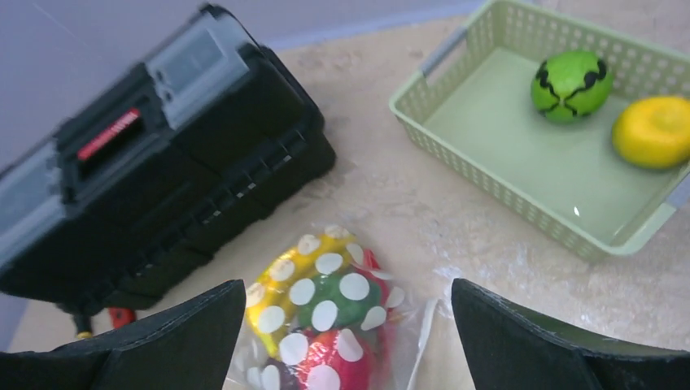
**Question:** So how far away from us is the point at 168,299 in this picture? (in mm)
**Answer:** 542 mm

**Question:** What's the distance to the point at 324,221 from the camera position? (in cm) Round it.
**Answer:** 50 cm

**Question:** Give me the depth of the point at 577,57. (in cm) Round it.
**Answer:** 38 cm

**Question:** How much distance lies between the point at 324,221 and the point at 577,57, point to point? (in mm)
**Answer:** 361 mm

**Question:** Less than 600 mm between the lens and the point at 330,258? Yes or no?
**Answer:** Yes

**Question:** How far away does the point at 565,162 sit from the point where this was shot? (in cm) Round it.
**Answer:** 42 cm

